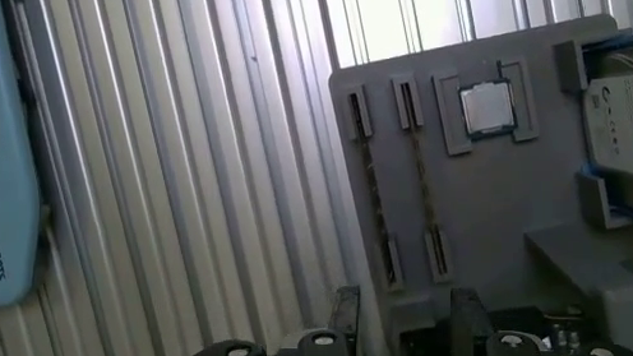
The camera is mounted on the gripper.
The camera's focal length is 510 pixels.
<question>Which way, leftward or rightward in the camera's view, must the ram be slid to knock into the CPU chip @ (488, 110)?
[1] rightward
[2] leftward</question>
<answer>1</answer>
<question>If this picture were rotated 180 degrees, would the CPU chip @ (488, 110) end up to the right or left of the ram?
[1] left
[2] right</question>
<answer>1</answer>
<question>Sweeping upward from the bottom border of the picture, would the ram be reached after the CPU chip @ (488, 110)?
[1] no
[2] yes</question>
<answer>1</answer>
